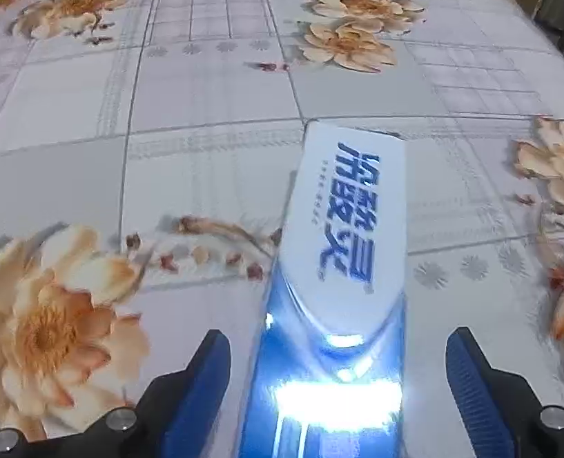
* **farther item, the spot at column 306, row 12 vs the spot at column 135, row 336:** The spot at column 306, row 12.
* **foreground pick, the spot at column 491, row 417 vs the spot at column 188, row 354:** The spot at column 491, row 417.
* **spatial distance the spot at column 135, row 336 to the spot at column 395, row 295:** 10 cm.
